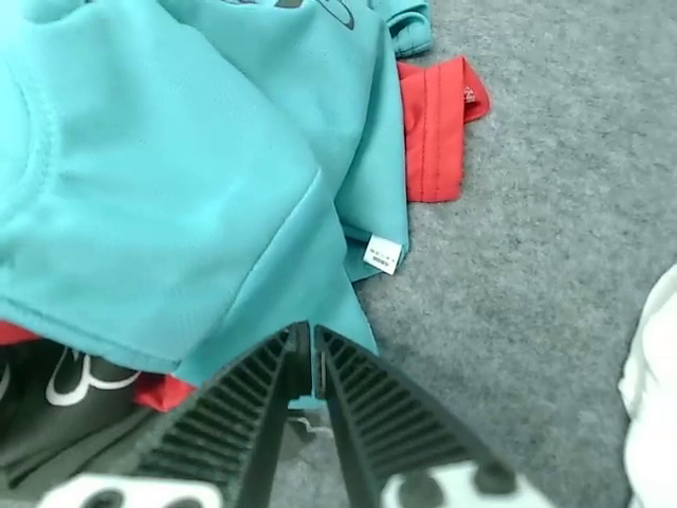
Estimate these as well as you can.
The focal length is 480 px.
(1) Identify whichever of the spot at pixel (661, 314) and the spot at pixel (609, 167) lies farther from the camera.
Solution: The spot at pixel (609, 167).
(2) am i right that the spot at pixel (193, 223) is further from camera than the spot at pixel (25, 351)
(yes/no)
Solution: No.
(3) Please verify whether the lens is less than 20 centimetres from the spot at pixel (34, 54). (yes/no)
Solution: Yes.
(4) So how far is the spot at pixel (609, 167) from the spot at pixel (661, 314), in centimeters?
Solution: 8.8 centimetres.
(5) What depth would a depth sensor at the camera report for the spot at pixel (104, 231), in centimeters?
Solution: 10.5 centimetres.
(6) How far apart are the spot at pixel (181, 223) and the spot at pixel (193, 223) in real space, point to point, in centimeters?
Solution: 0.3 centimetres.
